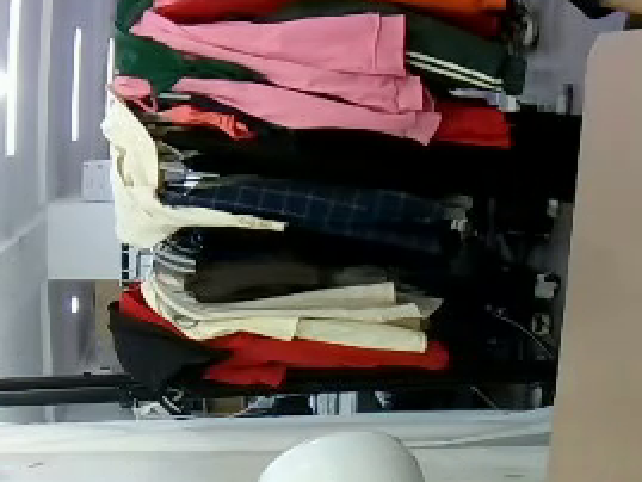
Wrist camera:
Q1. Distance from camera: which is greater, the spot at <34, 273> or the spot at <373, 277>?
A1. the spot at <34, 273>

Q2. Give me the depth of the spot at <531, 251>. A rough figure will do. Spell it out.
A2. three hundred thirty-two centimetres

Q3. Where along the depth axis is the spot at <84, 13>, counting from the camera? A rough figure will do. Spell it out.
A3. six hundred four centimetres

Q4. Tell me how far it is between the spot at <20, 213> and the spot at <34, 273>. A rough figure will do. Spell it out.
A4. forty-eight centimetres

Q5. Can you see whether the spot at <20, 213> or the spot at <428, 266> is farther from the camera?
A5. the spot at <20, 213>

Q6. Find the depth of the spot at <63, 172>. A rough figure will do. Spell it out.
A6. six hundred eight centimetres

Q7. The spot at <428, 266> to the spot at <84, 13>, how far? A rough figure will do. Spell it out.
A7. four hundred seventy-nine centimetres

